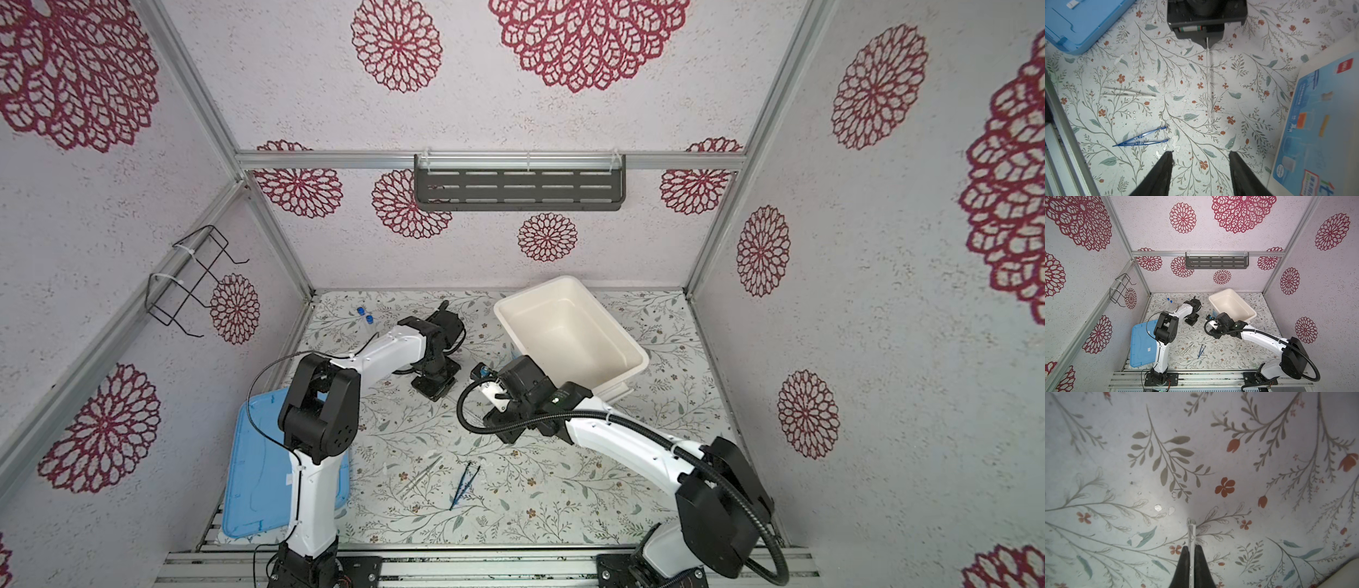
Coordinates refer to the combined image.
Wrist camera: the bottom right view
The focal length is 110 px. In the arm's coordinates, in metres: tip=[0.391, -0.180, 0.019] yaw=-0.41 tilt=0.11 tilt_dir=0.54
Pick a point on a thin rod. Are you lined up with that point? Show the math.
Thin rod: at (1191, 533)
Where the gripper would land: (1191, 536)
Offset right in the image ≈ 0.001 m
Offset up in the image ≈ 0.004 m
Image right, in the arm's axes = (cos(yaw), sin(yaw)) = (cos(-0.41), sin(-0.41)) = (0.917, -0.399)
Image up, in the arm's axes = (-sin(yaw), cos(yaw)) = (0.399, 0.917)
Move = offset right · image right + offset up · image up = 0.001 · (0.917, -0.399) + 0.004 · (0.399, 0.917) = (0.003, 0.003) m
Target = tip + move = (0.391, -0.180) + (0.003, 0.003) = (0.394, -0.177) m
Distance to move = √(0.003² + 0.003²) = 0.004 m
Lined up (within 0.02 m)? 0.004 < 0.02, so yes
